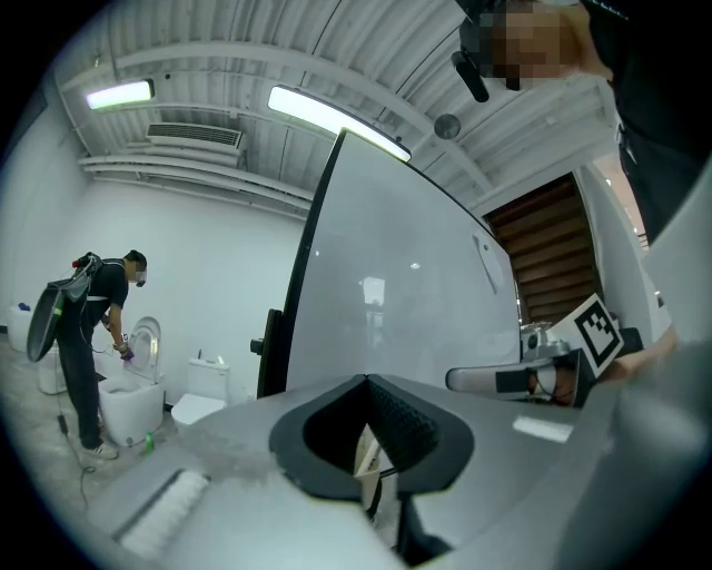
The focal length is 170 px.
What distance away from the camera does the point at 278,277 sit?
1.89 meters

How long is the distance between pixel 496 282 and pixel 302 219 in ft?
7.23

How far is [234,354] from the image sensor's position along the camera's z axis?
1.52 m

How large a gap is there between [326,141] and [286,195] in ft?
2.32

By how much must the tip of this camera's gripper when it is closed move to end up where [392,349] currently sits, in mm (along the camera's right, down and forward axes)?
(57, 68, 201)

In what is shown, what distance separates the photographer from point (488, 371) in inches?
4.86

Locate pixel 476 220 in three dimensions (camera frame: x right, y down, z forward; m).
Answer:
(0.580, -0.324, 0.697)

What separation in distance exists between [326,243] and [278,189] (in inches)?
68.24

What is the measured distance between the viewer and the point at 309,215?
0.948 feet

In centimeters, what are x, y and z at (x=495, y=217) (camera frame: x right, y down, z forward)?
(177.3, -89.7, 173.2)

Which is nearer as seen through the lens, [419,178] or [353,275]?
[353,275]

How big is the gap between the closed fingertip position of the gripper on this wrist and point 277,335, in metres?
0.17

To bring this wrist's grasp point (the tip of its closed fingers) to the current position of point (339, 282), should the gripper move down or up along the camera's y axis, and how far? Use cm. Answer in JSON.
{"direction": "up", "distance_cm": 6.1}

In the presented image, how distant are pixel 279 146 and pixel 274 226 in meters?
0.94

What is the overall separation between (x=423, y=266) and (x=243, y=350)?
6.576 feet

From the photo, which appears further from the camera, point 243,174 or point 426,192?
point 243,174

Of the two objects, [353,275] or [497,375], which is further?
[353,275]

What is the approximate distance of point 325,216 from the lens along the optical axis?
30.5 centimetres

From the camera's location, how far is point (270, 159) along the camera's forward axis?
1.52 metres

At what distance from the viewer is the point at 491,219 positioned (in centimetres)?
178.6

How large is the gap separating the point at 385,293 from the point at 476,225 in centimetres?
69.1

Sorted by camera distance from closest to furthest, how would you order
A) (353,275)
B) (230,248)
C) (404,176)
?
1. (353,275)
2. (404,176)
3. (230,248)

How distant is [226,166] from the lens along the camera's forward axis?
1.28 m

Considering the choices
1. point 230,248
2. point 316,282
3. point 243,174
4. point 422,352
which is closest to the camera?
point 316,282

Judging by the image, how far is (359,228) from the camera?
33.7 cm

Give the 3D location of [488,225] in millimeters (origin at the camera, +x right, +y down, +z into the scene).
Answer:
(1713, -808, 1816)

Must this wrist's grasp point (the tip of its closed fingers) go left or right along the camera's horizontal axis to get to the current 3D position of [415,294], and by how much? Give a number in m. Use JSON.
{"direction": "right", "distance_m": 0.121}
